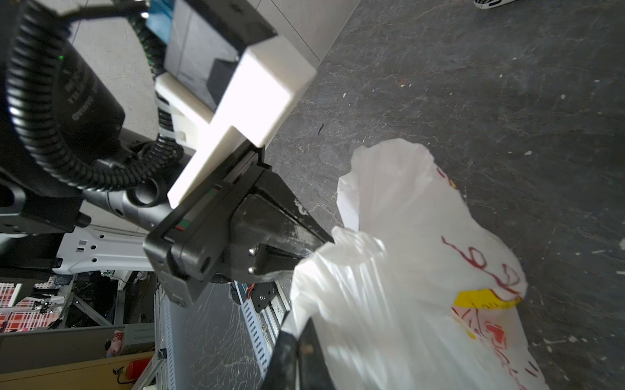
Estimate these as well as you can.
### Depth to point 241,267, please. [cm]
14.1 cm

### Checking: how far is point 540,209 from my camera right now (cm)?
26.1 cm

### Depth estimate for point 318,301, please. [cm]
8.8 cm

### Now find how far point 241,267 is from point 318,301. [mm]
72 mm

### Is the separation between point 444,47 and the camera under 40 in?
yes

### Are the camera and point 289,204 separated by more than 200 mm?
no

